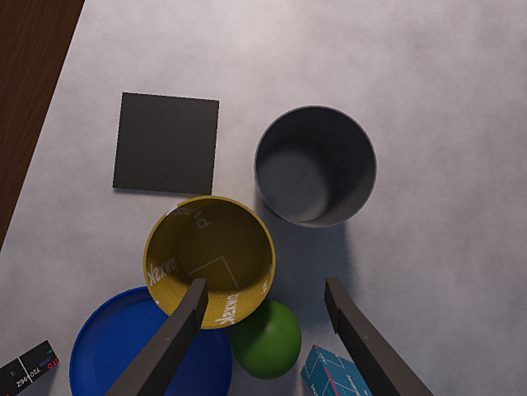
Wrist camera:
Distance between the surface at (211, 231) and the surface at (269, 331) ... 9.6cm
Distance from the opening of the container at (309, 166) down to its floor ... 6.6cm
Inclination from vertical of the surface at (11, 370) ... 0 degrees
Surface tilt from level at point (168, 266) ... 89 degrees
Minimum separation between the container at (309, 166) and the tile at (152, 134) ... 3.9cm
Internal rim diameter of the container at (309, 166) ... 8.0cm
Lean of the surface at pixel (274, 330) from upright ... 54 degrees
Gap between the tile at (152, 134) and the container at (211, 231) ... 0.8cm
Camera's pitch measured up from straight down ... 4 degrees
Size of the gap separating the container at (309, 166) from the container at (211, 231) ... 1.0cm
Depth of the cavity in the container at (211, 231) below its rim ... 6.6cm
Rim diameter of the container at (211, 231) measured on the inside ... 8.1cm
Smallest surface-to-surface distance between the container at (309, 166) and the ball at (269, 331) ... 6.7cm
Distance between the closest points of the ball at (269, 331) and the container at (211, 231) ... 1.0cm
